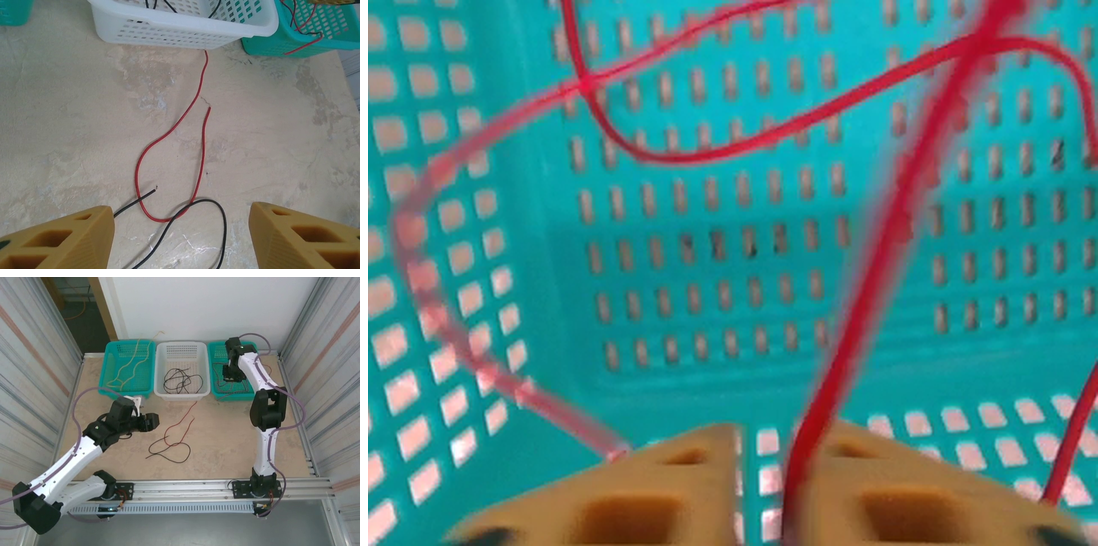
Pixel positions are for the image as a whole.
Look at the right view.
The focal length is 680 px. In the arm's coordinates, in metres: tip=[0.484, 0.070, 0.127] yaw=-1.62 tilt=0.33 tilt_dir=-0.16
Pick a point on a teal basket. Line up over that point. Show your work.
Teal basket: at (650, 281)
Spot straight below the gripper: (758, 273)
Gap right in the image ≈ -0.032 m
Gap up in the image ≈ -0.002 m
Image right, in the arm's axes = (cos(yaw), sin(yaw)) = (cos(-1.62), sin(-1.62)) = (-0.049, -0.999)
Image up, in the arm's axes = (-sin(yaw), cos(yaw)) = (0.999, -0.049)
Move = gap right * image right + gap up * image up = -0.032 * (-0.049, -0.999) + (-0.002) * (0.999, -0.049) = (0.000, 0.032) m
Target = tip + move = (0.484, 0.070) + (0.000, 0.032) = (0.484, 0.102) m
Length of the move = sqrt(0.000^2 + 0.032^2) = 0.032 m
Already lined up (within 0.02 m)? 0.032 >= 0.02, so no
